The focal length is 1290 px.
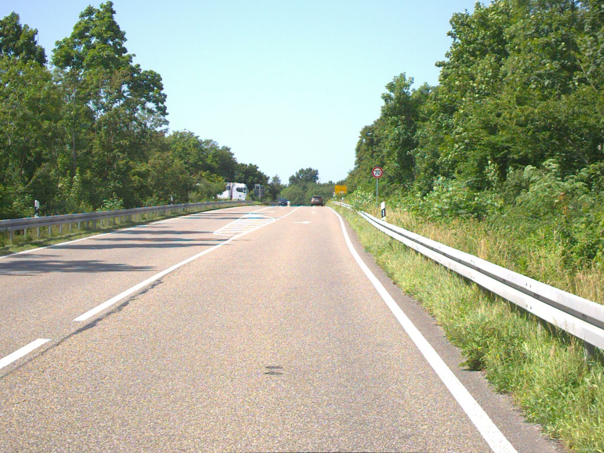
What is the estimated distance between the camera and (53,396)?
973 cm

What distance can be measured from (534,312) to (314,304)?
15.0ft

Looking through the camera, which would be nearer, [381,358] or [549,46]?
[381,358]

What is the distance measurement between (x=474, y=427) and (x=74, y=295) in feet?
37.2

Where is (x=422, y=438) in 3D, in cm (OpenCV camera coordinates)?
(78, 135, 833)

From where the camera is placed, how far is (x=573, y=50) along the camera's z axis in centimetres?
5072

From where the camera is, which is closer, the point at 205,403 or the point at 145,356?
the point at 205,403

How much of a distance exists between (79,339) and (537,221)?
20.9 m

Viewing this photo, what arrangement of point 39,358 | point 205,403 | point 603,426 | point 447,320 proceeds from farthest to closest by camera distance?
point 447,320 → point 39,358 → point 205,403 → point 603,426

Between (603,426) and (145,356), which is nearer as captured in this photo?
(603,426)

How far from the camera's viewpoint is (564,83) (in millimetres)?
49806

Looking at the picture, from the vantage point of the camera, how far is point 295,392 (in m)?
10.1

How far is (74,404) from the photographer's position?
372 inches

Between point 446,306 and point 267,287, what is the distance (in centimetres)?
546

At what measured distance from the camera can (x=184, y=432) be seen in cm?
840

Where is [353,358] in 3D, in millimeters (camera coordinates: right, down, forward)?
(482, 1227, 12084)

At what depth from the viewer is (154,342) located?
523 inches

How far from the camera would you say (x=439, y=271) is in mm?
20483

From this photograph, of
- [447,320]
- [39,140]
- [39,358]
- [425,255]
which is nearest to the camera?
[39,358]

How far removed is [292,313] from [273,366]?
5.02 metres

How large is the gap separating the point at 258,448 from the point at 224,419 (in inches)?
38.4

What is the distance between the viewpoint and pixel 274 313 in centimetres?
1637

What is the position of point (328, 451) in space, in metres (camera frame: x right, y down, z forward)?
(0.16, 1.35, 7.80)
